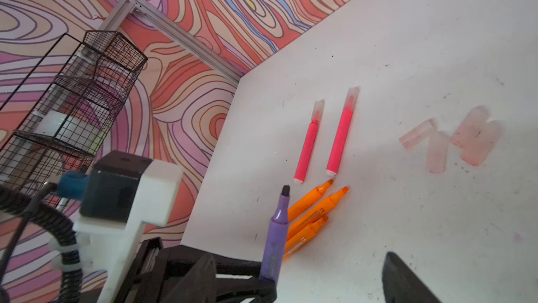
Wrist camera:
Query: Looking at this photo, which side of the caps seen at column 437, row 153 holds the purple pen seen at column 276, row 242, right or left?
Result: left
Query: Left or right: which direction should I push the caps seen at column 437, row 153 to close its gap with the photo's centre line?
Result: left
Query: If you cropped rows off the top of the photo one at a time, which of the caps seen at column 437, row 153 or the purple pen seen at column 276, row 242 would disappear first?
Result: the caps
